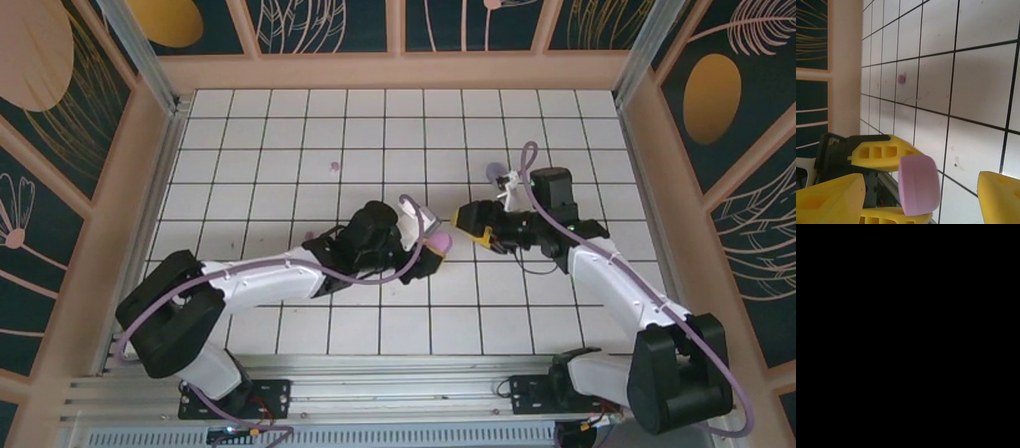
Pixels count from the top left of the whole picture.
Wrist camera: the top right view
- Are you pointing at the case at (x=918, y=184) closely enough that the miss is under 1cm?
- no
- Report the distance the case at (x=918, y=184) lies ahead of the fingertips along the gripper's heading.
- In the gripper's forward direction, the gap from the tips to the case at (x=918, y=184) measures 0.7in.
